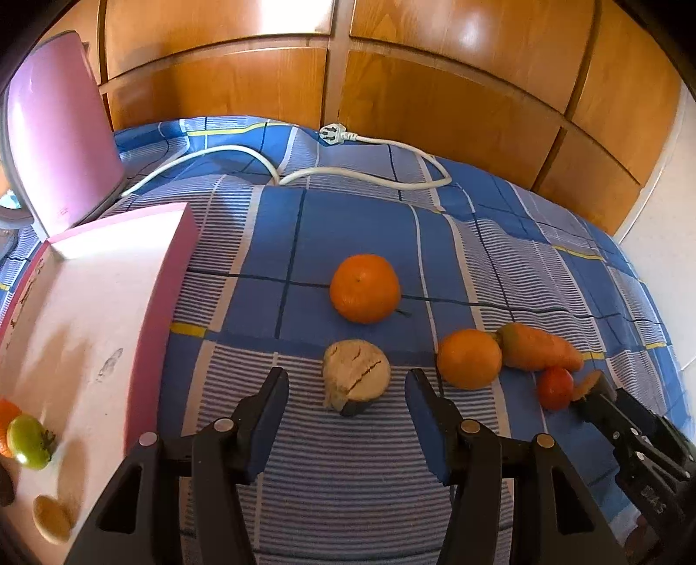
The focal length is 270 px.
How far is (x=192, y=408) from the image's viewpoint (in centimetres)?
10.9

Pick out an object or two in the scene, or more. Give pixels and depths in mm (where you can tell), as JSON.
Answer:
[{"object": "small yellowish fruit", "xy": [52, 520]}, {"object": "wooden panels", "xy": [435, 65]}, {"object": "pale cut root chunk", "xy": [356, 377], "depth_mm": 112}, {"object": "green tomato", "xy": [28, 441]}]

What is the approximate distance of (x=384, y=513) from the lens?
9.3 centimetres

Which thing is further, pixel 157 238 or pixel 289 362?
pixel 157 238

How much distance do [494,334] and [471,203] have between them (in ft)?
0.551

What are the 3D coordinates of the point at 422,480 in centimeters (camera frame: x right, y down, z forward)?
(3.7, 8.7, 10.4)

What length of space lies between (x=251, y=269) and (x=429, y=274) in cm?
12.7

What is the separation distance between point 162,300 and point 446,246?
8.36 inches

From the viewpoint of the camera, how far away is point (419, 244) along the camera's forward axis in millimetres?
208

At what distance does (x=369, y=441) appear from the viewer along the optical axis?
0.116 metres

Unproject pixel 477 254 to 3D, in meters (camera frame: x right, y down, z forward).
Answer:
(0.119, -0.043, 0.216)

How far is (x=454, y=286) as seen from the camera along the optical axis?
0.619ft

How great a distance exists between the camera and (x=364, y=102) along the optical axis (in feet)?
0.947

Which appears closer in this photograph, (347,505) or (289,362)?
(347,505)

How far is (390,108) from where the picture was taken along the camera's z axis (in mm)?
294

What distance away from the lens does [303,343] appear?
143mm

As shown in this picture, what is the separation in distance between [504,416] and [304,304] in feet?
0.464

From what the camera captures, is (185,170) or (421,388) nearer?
(421,388)
